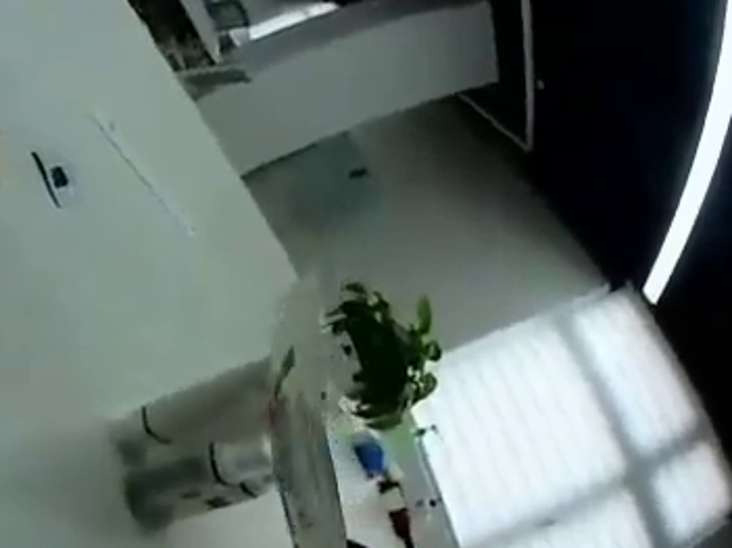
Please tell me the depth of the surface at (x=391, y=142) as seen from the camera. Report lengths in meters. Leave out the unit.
3.96

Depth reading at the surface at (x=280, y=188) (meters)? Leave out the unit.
3.83

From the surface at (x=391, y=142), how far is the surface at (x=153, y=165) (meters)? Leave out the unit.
3.55

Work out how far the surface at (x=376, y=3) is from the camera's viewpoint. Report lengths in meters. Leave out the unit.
3.04

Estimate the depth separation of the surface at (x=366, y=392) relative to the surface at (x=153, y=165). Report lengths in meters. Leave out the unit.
0.50

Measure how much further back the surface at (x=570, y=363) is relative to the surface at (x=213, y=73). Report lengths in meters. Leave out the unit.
0.79

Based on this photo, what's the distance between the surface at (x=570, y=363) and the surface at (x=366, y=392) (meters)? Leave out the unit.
1.95

